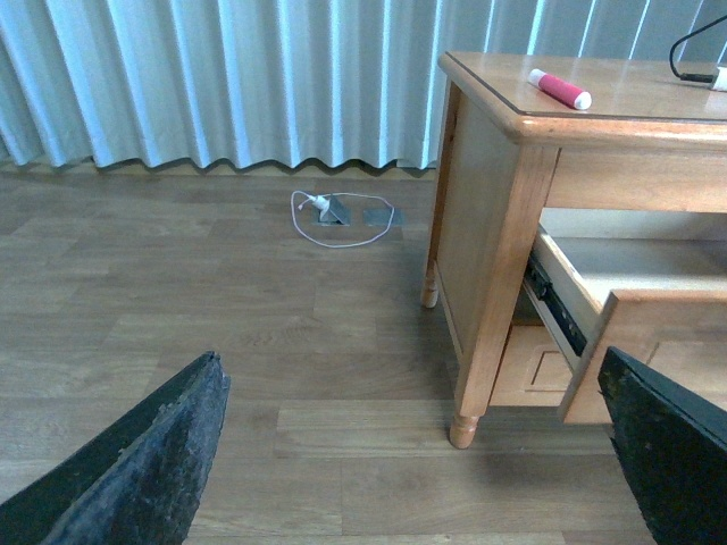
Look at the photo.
Query: Quick one: depth of the spot at pixel 101,459, in m?
Result: Approximately 0.066 m.
Query: For this photo, is the spot at pixel 387,503 or the spot at pixel 234,127 closer to the camera?
Result: The spot at pixel 387,503.
Query: the depth at the spot at pixel 26,97, in m?
Result: Approximately 1.403 m.
Query: What distance is the spot at pixel 521,393 from the camera at, in m?
Result: Approximately 0.614 m.
Query: The spot at pixel 101,459 from the spot at pixel 521,393, distance, in m?
Result: Approximately 0.617 m.
Query: Work out how far the spot at pixel 228,199 is from the camera's viewpoint. (Unit: m)
Result: Approximately 1.432 m.
Query: So how far is the spot at pixel 387,503 from the spot at pixel 26,97, in m?
Result: Approximately 1.599 m.
Query: How far does the spot at pixel 724,139 lie from the point of view of this shot, in m?
Result: Approximately 0.403 m.
